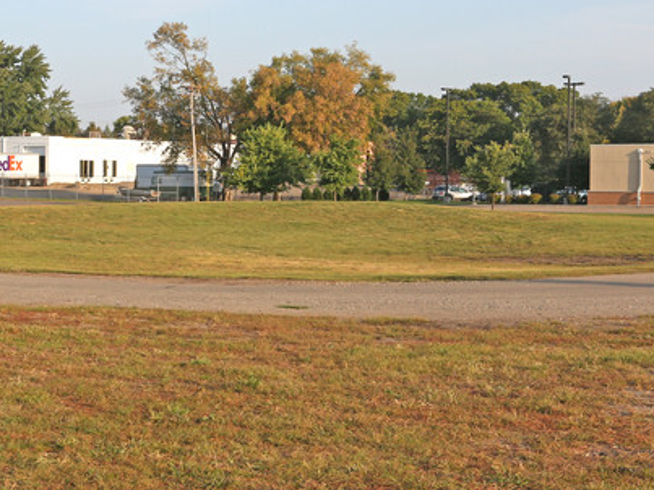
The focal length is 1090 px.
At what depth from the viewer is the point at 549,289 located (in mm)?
19942

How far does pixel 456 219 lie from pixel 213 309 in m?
34.9

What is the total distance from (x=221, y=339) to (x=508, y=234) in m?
33.0

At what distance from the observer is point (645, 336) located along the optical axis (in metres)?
13.4

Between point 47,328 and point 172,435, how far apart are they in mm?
5727

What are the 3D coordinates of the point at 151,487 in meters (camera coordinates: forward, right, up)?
(6.26, -1.01, -1.39)

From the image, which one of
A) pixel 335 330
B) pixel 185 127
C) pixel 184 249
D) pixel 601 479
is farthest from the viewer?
pixel 185 127

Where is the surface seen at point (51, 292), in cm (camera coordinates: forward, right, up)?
(1774, -457, -80)

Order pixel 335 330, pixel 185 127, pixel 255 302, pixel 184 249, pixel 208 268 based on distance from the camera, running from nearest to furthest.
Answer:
pixel 335 330, pixel 255 302, pixel 208 268, pixel 184 249, pixel 185 127

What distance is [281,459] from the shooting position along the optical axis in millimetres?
6976

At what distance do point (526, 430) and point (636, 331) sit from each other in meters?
6.29

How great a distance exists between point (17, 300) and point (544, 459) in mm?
10866

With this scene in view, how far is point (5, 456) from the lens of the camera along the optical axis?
6.81 m

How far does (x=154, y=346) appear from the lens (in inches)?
459

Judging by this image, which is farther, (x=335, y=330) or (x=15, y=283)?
(x=15, y=283)

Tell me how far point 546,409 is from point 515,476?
2.14 m

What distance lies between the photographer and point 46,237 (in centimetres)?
3887

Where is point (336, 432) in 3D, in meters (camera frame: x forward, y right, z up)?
(7.78, 0.06, -1.31)

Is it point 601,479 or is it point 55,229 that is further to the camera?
point 55,229

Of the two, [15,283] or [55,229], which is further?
[55,229]

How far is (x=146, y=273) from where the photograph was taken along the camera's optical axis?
77.1 feet

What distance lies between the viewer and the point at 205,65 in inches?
3049

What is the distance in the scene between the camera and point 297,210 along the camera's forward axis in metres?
51.2
